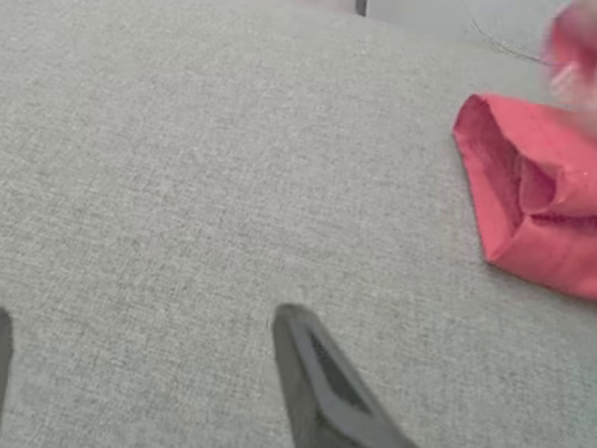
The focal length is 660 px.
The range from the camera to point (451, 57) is 41 cm.
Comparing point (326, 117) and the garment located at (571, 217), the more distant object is point (326, 117).
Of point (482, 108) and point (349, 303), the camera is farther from point (482, 108).
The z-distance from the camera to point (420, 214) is 26 cm.
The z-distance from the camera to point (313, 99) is 31 cm.
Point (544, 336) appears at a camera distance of 22 cm.
